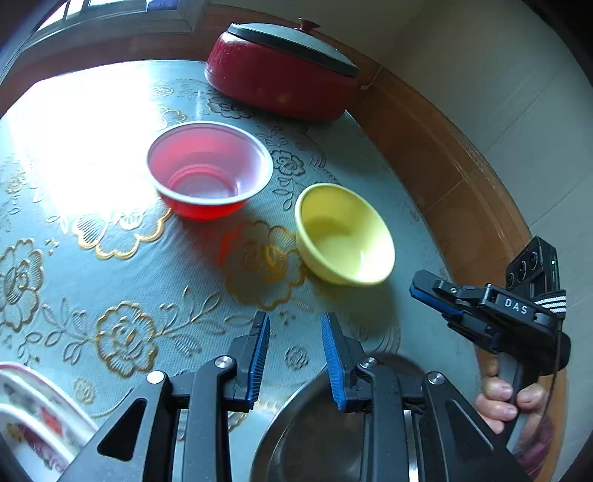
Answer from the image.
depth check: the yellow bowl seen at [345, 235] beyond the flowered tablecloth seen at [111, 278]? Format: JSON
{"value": true}
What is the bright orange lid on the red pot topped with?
The lid is dark grey rather than bright orange, and it is topped with a small dark knob.
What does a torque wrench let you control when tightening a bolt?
It lets you control how much turning force is applied to the bolt.
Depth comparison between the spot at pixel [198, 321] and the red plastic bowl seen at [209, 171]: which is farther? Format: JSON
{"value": "red plastic bowl seen at [209, 171]"}
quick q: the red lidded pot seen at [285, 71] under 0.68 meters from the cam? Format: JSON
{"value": true}
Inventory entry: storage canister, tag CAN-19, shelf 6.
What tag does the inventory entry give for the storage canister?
The storage canister's tag is CAN-19.
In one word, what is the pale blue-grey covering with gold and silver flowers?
Tablecloth
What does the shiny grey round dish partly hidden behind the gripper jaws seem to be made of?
Shiny metal
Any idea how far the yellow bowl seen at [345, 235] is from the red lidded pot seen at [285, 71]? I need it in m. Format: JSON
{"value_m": 0.289}
